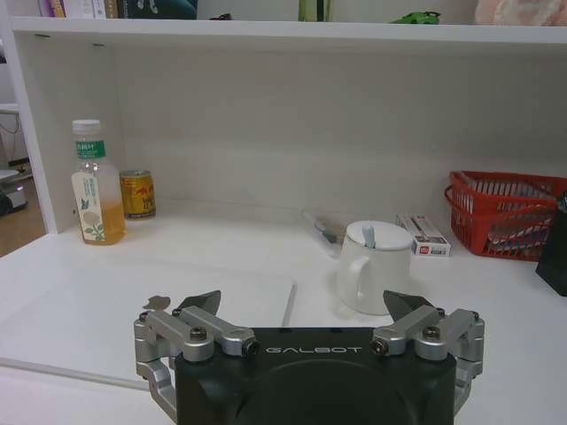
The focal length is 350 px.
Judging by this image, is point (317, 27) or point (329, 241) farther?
point (329, 241)

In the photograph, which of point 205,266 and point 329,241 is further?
point 329,241

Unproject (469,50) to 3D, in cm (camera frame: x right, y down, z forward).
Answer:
(27.9, -25.3, 52.5)

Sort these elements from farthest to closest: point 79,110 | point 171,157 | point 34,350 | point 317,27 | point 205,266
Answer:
point 171,157, point 79,110, point 205,266, point 317,27, point 34,350

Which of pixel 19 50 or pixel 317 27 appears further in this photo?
pixel 19 50

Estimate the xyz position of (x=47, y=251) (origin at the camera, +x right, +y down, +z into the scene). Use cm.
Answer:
(-39.3, 5.5, 56.9)

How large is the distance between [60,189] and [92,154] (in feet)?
0.440

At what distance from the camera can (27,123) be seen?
55.3cm

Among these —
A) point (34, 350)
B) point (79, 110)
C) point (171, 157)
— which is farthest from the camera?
point (171, 157)

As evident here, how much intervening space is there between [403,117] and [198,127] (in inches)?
16.96

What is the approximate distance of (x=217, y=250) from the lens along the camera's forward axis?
595 mm

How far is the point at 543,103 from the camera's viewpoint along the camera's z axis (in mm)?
655

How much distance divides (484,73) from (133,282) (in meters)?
0.703

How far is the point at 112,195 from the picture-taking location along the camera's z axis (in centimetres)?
58.1

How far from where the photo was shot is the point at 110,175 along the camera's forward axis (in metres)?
0.573

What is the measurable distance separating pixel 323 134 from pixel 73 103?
1.576ft

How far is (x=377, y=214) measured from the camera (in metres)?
0.773

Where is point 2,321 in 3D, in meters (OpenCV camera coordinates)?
(-0.332, 0.122, 0.405)

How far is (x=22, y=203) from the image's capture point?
269.7cm

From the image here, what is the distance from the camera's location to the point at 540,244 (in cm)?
58.2

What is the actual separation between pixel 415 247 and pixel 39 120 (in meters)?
0.663

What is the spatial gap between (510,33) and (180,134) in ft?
2.030

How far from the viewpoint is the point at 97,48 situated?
0.681m
